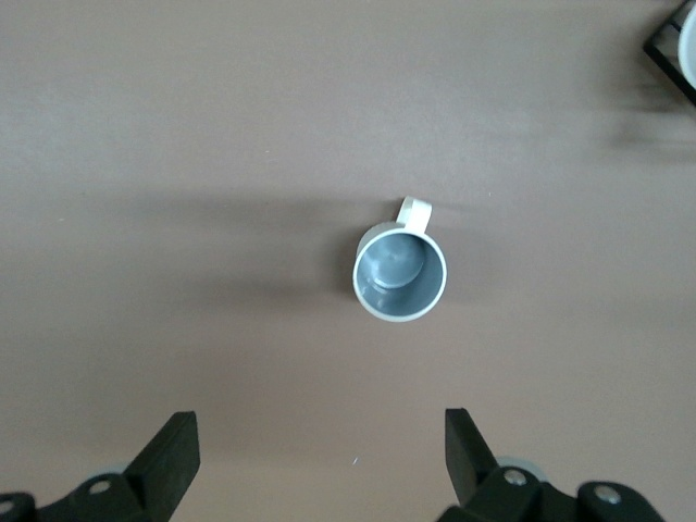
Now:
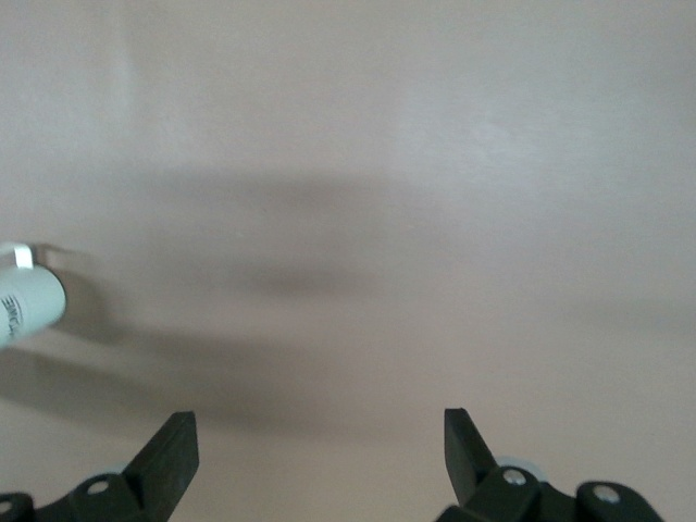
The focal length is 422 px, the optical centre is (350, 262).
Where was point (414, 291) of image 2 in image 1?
[237, 269]
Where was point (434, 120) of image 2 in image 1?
[238, 101]
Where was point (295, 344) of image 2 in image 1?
[127, 327]
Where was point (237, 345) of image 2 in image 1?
[70, 331]
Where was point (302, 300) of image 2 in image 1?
[130, 282]
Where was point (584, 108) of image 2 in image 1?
[375, 88]
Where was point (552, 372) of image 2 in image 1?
[375, 342]
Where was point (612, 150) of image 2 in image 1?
[405, 127]
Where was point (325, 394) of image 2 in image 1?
[163, 376]
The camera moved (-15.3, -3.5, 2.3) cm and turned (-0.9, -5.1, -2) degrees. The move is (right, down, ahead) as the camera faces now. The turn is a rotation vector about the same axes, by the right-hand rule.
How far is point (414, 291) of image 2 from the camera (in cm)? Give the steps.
Same point in image 1: (237, 269)
Lens distortion: small
Corrected for the turn = (237, 269) rotated by (0.9, 5.1, 2) degrees = (276, 259)
Shift in x = 276 − 414 = -138 px
Pixels from centre = 276 − 350 = -74 px
Depth = (focal length × move right − pixels from centre × move ahead) / shift = (422 × (-15.3) − (-74) × 2.3) / (-138) = (-6456.6 − (-170.2)) / (-138) = -6286.4 / (-138) = 45.6 cm
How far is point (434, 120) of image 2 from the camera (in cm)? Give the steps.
Same point in image 1: (238, 101)
Lens distortion: small
Corrected for the turn = (238, 101) rotated by (0.9, 5.1, 2) degrees = (282, 93)
Shift in x = 282 − 434 = -152 px
Pixels from centre = 282 − 350 = -68 px
Depth = (focal length × move right − pixels from centre × move ahead) / shift = (422 × (-15.3) − (-68) × 2.3) / (-152) = (-6456.6 − (-156.4)) / (-152) = -6300.2 / (-152) = 41.4 cm
